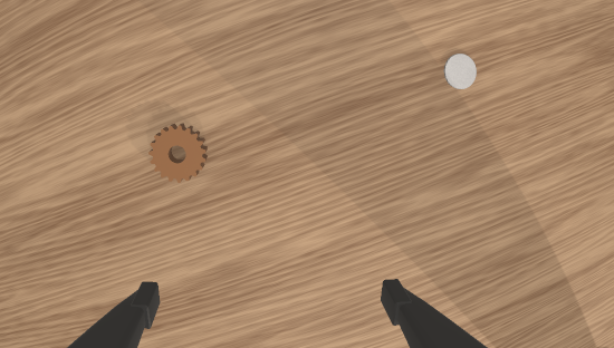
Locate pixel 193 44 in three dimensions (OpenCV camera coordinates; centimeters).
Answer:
(-5.9, -7.0, 22.3)

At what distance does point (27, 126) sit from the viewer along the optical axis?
0.730 feet

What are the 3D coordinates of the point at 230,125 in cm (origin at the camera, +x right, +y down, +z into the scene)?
(-4.1, -2.6, 23.6)

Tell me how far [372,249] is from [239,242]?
0.261 ft

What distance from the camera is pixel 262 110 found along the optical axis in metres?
0.235

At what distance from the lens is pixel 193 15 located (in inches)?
8.61

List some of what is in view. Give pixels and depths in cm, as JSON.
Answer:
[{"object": "coin", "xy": [460, 71], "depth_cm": 23.8}, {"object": "gear", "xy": [172, 163], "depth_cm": 22.8}]

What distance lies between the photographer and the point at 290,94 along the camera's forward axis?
0.770 feet

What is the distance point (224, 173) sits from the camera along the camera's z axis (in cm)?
24.2

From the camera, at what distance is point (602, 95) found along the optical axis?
25.3cm

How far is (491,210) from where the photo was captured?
26.4cm

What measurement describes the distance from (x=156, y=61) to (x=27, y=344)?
0.738ft

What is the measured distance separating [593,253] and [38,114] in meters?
0.390

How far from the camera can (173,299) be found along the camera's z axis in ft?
0.848

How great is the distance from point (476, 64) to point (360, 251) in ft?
0.428
